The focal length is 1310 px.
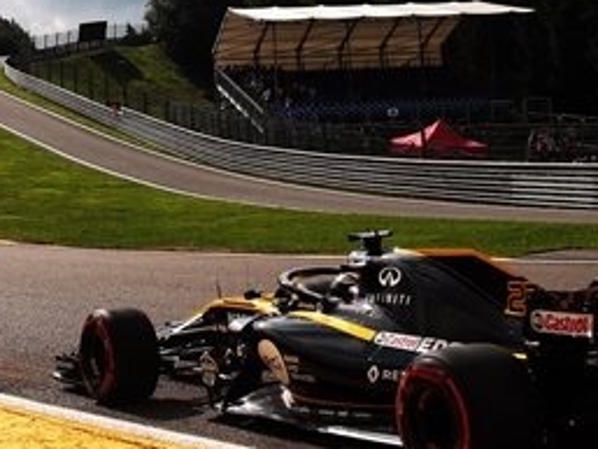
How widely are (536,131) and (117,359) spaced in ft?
91.1

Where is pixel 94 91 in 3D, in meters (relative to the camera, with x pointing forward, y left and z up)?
(65.92, 10.37, 6.72)

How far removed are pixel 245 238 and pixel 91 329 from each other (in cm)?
1427

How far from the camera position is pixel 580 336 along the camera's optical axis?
671 cm

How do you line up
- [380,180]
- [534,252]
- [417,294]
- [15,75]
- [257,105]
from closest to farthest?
[417,294] < [534,252] < [380,180] < [257,105] < [15,75]

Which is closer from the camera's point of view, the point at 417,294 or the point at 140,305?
the point at 417,294

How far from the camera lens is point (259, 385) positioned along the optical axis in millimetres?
8410

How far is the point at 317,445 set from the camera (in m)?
7.73

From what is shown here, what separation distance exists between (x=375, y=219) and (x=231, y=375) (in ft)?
58.3

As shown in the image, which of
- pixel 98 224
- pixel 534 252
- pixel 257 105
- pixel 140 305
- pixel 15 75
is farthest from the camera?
pixel 15 75

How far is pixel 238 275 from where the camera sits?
16.5 m

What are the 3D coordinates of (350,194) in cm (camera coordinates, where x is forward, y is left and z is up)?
(3715, -144, 86)

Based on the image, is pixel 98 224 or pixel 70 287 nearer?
pixel 70 287

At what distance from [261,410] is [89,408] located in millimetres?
1491

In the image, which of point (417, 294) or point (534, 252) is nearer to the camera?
point (417, 294)

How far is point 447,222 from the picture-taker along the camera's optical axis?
24.7 metres

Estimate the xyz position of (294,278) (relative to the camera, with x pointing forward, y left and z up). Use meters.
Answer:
(8.77, 0.03, -0.36)

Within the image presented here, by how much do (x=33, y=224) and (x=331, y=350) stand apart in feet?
67.6

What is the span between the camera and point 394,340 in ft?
24.4

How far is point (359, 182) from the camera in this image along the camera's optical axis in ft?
125

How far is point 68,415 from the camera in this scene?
28.6ft

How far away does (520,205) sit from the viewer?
32.0 m

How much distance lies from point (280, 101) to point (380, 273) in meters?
55.3
